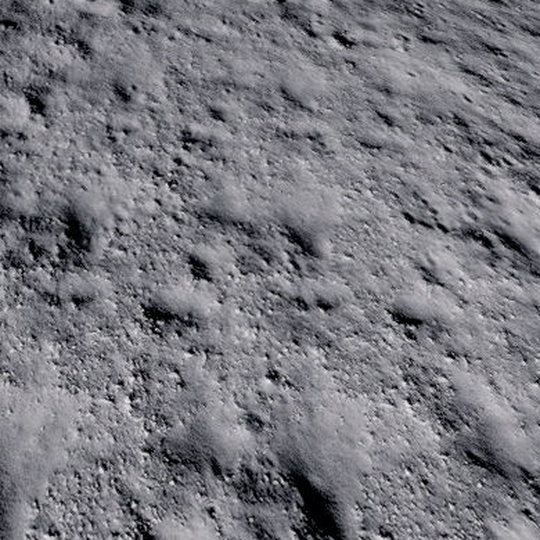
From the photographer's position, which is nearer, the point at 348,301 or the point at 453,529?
the point at 453,529

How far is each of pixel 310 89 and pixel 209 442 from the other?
8162 millimetres

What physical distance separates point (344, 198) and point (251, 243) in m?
2.17

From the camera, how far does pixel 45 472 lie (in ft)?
20.7

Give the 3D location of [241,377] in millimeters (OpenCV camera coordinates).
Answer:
(-435, 1569, 7038)

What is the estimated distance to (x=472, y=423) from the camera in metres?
6.90

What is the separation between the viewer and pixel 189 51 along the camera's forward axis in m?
11.1

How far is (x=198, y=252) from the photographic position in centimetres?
807

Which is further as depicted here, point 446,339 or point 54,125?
point 54,125

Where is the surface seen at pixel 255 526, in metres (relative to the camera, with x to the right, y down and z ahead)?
(-0.19, 3.16, 6.13)

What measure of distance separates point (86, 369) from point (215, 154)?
4863 mm

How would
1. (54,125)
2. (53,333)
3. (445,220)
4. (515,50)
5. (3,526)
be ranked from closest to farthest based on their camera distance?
(3,526) → (53,333) → (445,220) → (54,125) → (515,50)

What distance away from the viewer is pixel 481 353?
742 centimetres

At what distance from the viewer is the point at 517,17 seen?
12.8 m

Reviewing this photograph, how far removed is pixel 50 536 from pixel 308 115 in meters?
8.78

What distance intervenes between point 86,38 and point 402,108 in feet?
28.2

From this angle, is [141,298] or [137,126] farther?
[137,126]

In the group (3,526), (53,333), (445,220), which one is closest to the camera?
(3,526)

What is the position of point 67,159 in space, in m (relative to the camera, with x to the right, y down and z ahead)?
(-4.26, -2.34, 9.01)

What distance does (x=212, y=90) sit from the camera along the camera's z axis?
10.4 metres

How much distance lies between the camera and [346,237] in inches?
331

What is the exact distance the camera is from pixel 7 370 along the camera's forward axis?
6.89m

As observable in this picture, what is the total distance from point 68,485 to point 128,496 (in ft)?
2.62
